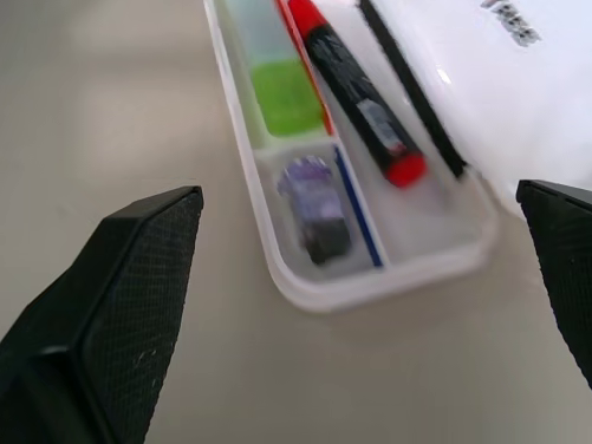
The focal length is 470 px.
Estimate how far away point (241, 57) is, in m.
0.244
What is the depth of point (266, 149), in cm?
21.0
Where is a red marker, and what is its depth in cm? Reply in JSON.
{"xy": [392, 148], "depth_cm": 20.3}
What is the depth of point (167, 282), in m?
0.080
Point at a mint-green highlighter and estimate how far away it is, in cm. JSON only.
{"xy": [287, 100], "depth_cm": 22.3}
